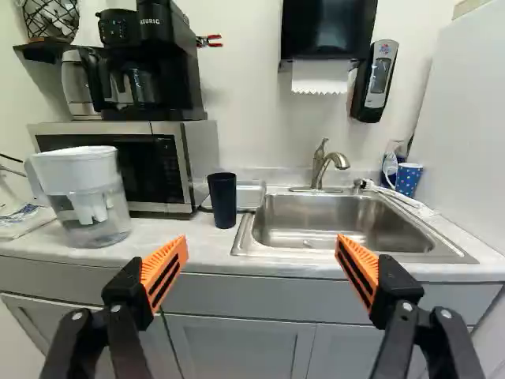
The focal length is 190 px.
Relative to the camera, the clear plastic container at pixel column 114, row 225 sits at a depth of 0.53 meters.
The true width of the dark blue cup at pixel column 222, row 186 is 0.07 meters.
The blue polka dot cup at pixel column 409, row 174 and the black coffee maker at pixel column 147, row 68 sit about 1.07 meters from each other.
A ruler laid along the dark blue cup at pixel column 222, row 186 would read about 0.18 meters.
